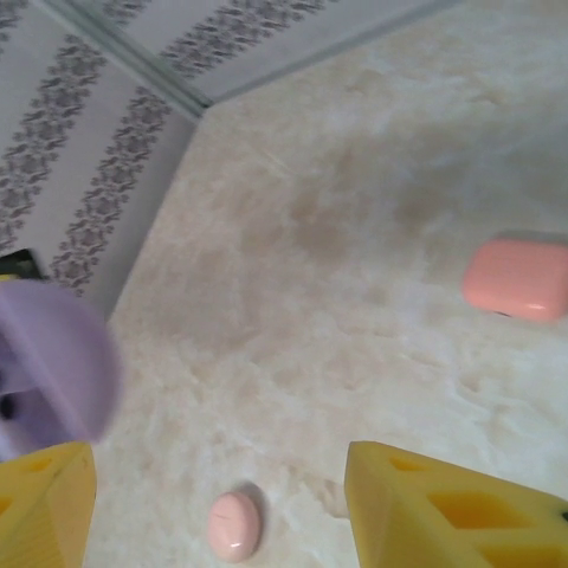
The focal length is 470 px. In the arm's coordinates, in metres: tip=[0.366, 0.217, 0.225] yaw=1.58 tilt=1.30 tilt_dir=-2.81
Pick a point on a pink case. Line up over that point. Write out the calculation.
Pink case: pixel (531, 281)
Where the gripper would land: right of the image
Offset right in the image ≈ 0.040 m (as if seen from straight overhead; perspective puts the point's pixel left of the landing spot)
Offset up in the image ≈ 0.131 m
Image right, in the arm's axes = (cos(yaw), sin(yaw)) = (cos(1.58), sin(1.58)) = (-0.009, 1.000)
Image up, in the arm's axes = (-sin(yaw), cos(yaw)) = (-1.000, -0.009)
Move = offset right * image right + offset up * image up = 0.040 * (-0.009, 1.000) + 0.131 * (-1.000, -0.009) = (-0.131, 0.039) m
Goal = tip + move = (0.366, 0.217) + (-0.131, 0.039) = (0.235, 0.256) m
Length of the move = sqrt((-0.131)^2 + 0.039^2) = 0.137 m
Lined up before the move (within 0.02 m)? 0.137 >= 0.02, so no
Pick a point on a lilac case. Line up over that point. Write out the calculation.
Lilac case: pixel (24, 352)
Where the gripper would land: right of the image
Offset right in the image ≈ -0.029 m
Offset up in the image ≈ 0.025 m
Image right, in the arm's axes = (cos(yaw), sin(yaw)) = (cos(1.58), sin(1.58)) = (-0.009, 1.000)
Image up, in the arm's axes = (-sin(yaw), cos(yaw)) = (-1.000, -0.009)
Move = offset right * image right + offset up * image up = -0.029 * (-0.009, 1.000) + 0.025 * (-1.000, -0.009) = (-0.025, -0.029) m
Goal = tip + move = (0.366, 0.217) + (-0.025, -0.029) = (0.341, 0.188) m
Length of the move = sqrt((-0.025)^2 + (-0.029)^2) = 0.038 m
Lined up before the move (within 0.02 m)? 0.038 >= 0.02, so no
